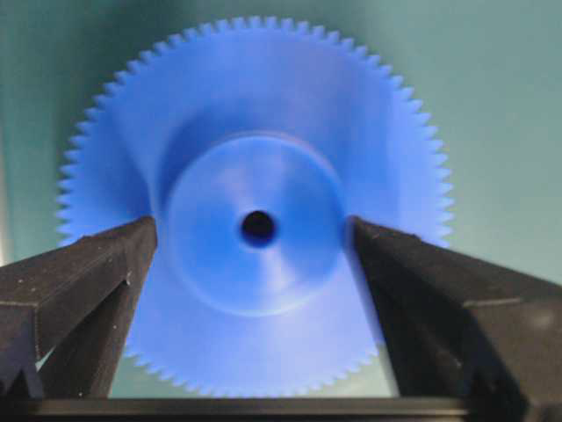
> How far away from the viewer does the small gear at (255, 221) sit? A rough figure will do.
181 mm
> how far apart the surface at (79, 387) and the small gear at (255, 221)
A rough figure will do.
77 mm
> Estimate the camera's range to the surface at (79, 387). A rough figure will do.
124 mm
